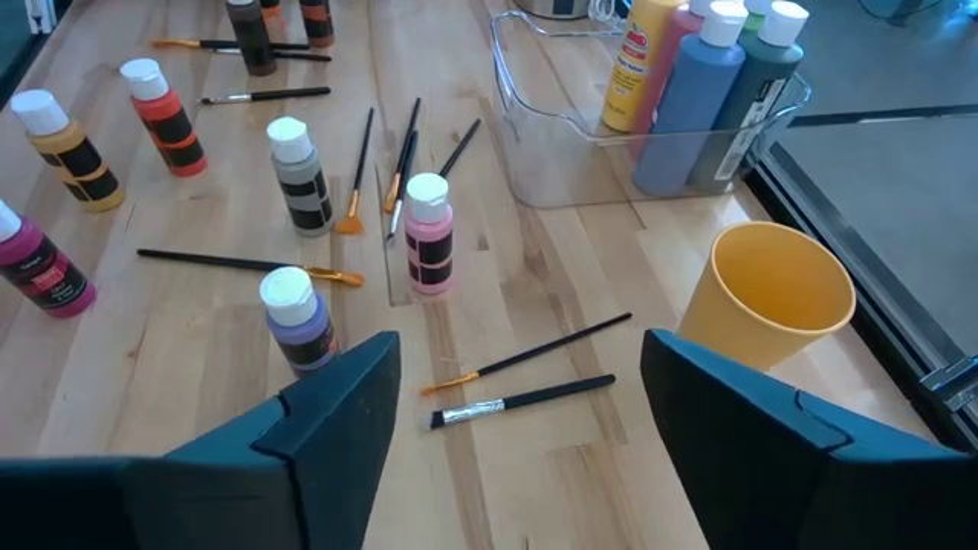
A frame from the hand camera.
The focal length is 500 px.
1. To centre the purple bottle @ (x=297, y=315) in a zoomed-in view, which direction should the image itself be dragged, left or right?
right
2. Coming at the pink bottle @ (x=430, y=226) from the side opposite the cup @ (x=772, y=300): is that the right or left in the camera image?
left
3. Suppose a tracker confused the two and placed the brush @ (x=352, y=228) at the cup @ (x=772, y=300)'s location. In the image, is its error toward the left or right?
right
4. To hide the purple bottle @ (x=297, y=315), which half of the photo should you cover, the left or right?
left
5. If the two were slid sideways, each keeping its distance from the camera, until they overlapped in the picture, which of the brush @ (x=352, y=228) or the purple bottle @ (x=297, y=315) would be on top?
the purple bottle
